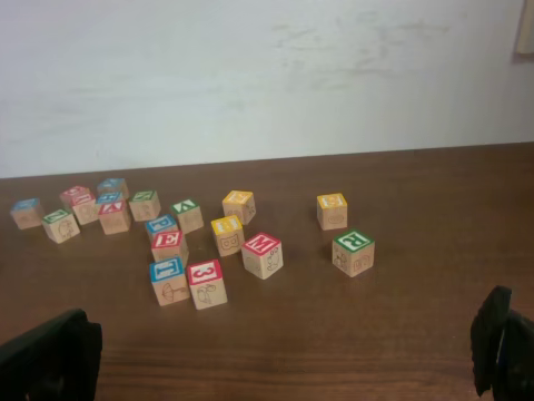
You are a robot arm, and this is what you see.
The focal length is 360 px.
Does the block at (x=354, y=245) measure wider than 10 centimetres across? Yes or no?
no
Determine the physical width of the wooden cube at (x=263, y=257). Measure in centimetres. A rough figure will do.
Around 5 centimetres, I'd say.
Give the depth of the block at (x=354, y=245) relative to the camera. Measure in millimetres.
Roughly 346 millimetres from the viewpoint.
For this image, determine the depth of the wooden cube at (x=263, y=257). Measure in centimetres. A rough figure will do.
35 centimetres or so.
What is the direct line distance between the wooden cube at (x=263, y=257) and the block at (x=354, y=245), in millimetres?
The distance is about 89 millimetres.
